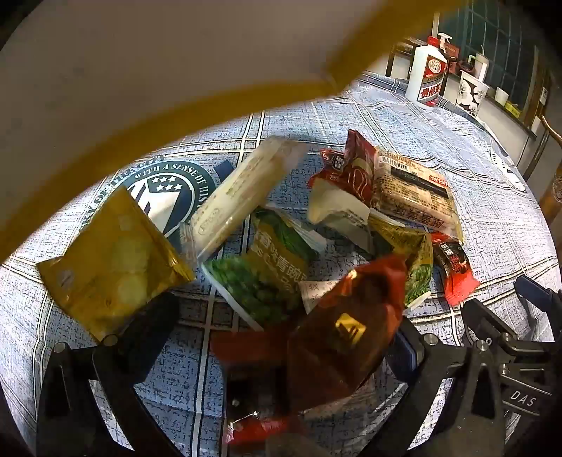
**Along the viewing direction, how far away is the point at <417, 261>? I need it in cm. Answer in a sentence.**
The point at <417, 261> is at a depth of 9.1 cm.

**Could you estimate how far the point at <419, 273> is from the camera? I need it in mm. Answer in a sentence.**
The point at <419, 273> appears at a camera distance of 89 mm.

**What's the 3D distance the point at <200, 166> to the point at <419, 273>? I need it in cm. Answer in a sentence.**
The point at <419, 273> lies at a distance from the point at <200, 166> of about 18.7 cm.

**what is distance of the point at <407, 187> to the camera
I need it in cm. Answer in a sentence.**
The camera is separated from the point at <407, 187> by 14.2 cm.

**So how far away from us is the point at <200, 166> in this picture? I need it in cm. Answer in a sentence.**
From the viewpoint of this photo, the point at <200, 166> is 18.5 cm away.

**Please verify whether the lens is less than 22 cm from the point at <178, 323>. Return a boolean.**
true

